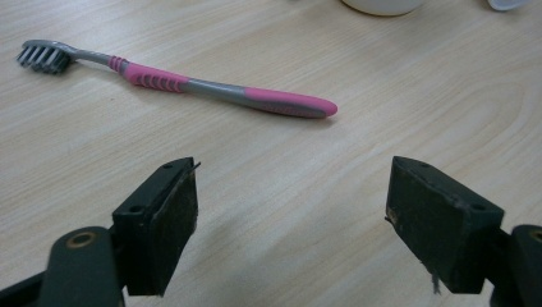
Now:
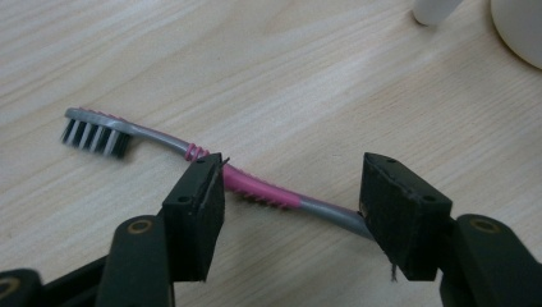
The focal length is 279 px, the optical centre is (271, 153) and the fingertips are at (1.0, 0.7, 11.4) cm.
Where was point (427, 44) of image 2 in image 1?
[293, 6]
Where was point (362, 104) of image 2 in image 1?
[245, 38]
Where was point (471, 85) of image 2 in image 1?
[323, 25]
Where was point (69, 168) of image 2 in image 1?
[19, 84]
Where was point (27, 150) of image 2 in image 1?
out of view
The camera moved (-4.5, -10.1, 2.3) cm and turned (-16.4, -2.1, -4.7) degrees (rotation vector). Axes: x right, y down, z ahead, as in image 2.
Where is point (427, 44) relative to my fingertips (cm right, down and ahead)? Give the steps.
Same point in image 1: (293, 6)
Lens distortion: small
Corrected for the turn = (293, 6) rotated by (16.4, 2.1, 4.7) degrees = (328, -116)
Parallax in y = -116 - 44 = -160 px
Pixels from centre = -116 - 153 = -269 px
Depth = (focal length × move down - pixels from centre × move ahead) / parallax = (279 × (-10.1) - (-269) × 2.3) / (-160) = (-2817.9 - (-618.7)) / (-160) = -2199.2 / (-160) = 13.7 cm
Right of the camera = (x - centre x) × depth / focal length = (427 - 271) × 13.7 / 279 = 7.7 cm
Down from the camera = (y - centre y) × depth / focal length = (44 - 153) × 13.7 / 279 = -5.4 cm
From the fingertips = (right, down, depth) - fingertips = (7.7, -5.4, 13.7) - (1.0, 0.7, 11.4) = (6.7, -6.1, 2.3) cm
Between the fingers? no
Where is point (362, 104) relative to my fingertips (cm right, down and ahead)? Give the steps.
Same point in image 1: (245, 38)
Lens distortion: small
Corrected for the turn = (245, 38) rotated by (16.4, 2.1, 4.7) degrees = (266, -73)
Parallax in y = -73 - 104 = -177 px
Pixels from centre = -73 - 153 = -226 px
Depth = (focal length × move down - pixels from centre × move ahead) / parallax = (279 × (-10.1) - (-226) × 2.3) / (-177) = (-2817.9 - (-519.8)) / (-177) = -2298.1 / (-177) = 13.0 cm
Right of the camera = (x - centre x) × depth / focal length = (362 - 271) × 13.0 / 279 = 4.2 cm
Down from the camera = (y - centre y) × depth / focal length = (104 - 153) × 13.0 / 279 = -2.3 cm
From the fingertips = (right, down, depth) - fingertips = (4.2, -2.3, 13.0) - (1.0, 0.7, 11.4) = (3.2, -3.0, 1.6) cm
Between the fingers? no
